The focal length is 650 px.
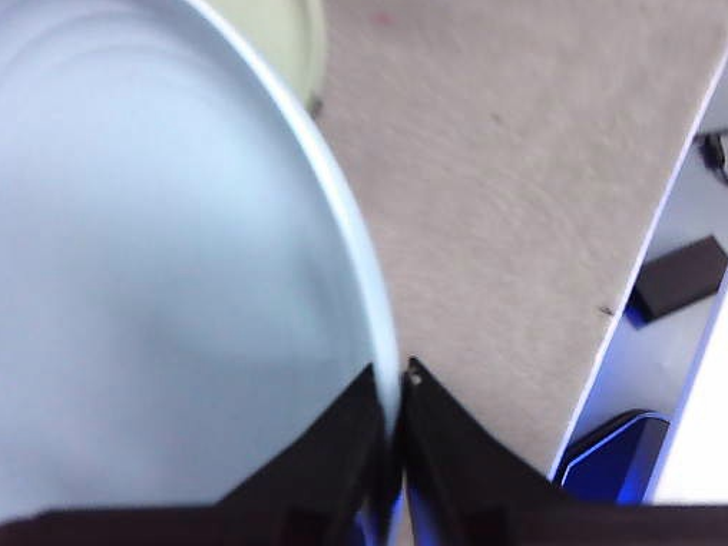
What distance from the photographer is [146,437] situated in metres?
0.198

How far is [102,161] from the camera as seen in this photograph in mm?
193

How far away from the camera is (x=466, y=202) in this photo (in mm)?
441

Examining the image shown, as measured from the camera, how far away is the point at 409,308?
0.415 m

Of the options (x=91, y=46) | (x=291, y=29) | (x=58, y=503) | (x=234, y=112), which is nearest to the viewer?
(x=234, y=112)

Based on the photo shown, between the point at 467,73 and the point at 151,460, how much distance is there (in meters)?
0.377

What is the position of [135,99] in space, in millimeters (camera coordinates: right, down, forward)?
(-64, -49, 185)

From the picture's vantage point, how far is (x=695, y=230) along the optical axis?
38.57 inches

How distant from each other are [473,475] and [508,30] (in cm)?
46.6

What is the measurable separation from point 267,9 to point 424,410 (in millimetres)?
350

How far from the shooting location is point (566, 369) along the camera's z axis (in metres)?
0.385

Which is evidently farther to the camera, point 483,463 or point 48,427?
point 48,427

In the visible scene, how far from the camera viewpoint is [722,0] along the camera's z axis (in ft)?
1.489

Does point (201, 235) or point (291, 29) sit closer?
point (201, 235)

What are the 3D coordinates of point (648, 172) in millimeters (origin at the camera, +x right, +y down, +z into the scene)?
(190, -67, 427)

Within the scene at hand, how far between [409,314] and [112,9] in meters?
0.270

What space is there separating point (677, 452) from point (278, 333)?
0.965 ft

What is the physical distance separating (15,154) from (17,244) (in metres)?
0.029

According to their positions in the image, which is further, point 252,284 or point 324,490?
point 252,284

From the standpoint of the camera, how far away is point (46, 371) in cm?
21.5

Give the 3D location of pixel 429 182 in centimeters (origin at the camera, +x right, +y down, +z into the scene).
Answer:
(4.6, -6.3, 45.1)

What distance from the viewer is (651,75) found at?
17.70 inches

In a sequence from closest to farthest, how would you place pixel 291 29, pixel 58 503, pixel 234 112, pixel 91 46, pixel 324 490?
pixel 324 490 → pixel 234 112 → pixel 91 46 → pixel 58 503 → pixel 291 29
